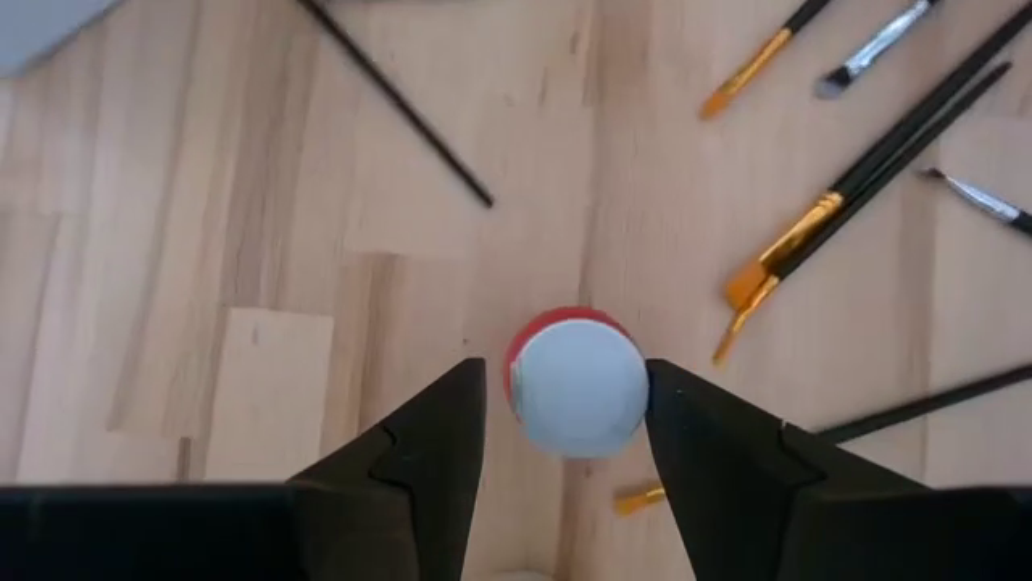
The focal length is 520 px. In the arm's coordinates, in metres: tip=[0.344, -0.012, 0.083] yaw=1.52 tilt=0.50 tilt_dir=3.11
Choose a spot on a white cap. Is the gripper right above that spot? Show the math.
White cap: at (576, 388)
Going straight down, the gripper lands at: (568, 386)
Error right in the picture ~ 0.000 m
Error up in the picture ~ 0.000 m
Picture right, in the arm's axes = (cos(yaw), sin(yaw)) = (cos(1.52), sin(1.52)) = (0.051, 0.999)
Picture up, in the arm's axes = (-sin(yaw), cos(yaw)) = (-0.999, 0.051)
Move = error right * picture right + error up * picture up = 0.000 * (0.051, 0.999) + 0.000 * (-0.999, 0.051) = (0.000, 0.000) m
Goal = tip + move = (0.344, -0.012) + (0.000, 0.000) = (0.344, -0.012) m
Distance to move = sqrt(0.000**2 + 0.000**2) = 0.000 m
Lined up (within 0.02 m)? 0.000 < 0.02, so yes
